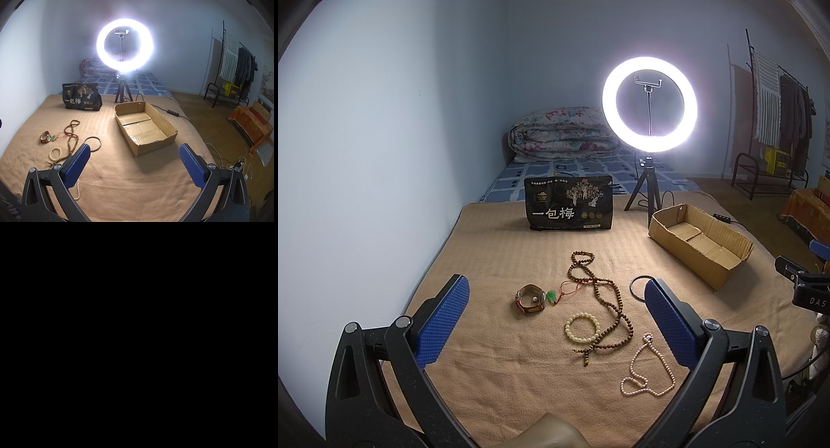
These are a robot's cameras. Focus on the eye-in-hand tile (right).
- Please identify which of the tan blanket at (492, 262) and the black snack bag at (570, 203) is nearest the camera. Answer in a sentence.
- Of the tan blanket at (492, 262) and the black snack bag at (570, 203), the shallower in depth is the tan blanket.
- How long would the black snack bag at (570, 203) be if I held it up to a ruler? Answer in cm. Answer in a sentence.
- Measured end to end, the black snack bag at (570, 203) is approximately 23.6 centimeters.
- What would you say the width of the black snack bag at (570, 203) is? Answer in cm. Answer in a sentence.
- The black snack bag at (570, 203) has a width of 14.4 centimeters.
